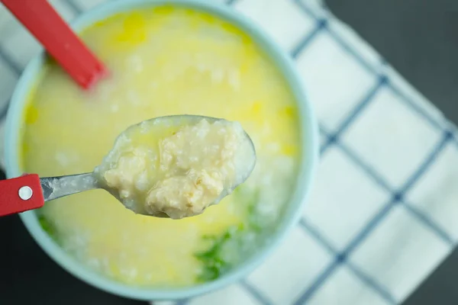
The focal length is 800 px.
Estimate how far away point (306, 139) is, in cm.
34.8
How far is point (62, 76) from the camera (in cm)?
34.9
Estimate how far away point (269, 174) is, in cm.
35.0
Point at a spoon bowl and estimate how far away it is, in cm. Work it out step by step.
Pixel: (115, 157)
Endpoints: (42, 186), (251, 140)
Size in pixels = sqrt((251 - 42)^2 + (186 - 140)^2) = 214 px
True size: about 8.3 cm
Distance = focal length * true size / size in pixels = 800 * 8.3 / 214 = 31.0 cm
